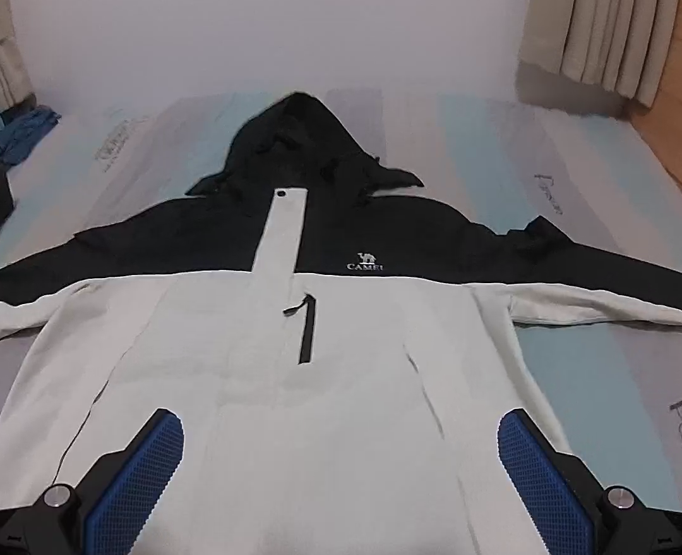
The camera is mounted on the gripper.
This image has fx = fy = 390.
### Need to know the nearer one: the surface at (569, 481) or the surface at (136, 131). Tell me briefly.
The surface at (569, 481) is closer.

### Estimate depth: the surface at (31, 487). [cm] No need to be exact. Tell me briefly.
I'd estimate 24 cm.

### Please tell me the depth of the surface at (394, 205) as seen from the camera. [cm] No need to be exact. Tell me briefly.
Maybe 59 cm.

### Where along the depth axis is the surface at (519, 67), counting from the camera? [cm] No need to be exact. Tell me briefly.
Roughly 91 cm.

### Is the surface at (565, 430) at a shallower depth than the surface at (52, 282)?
yes

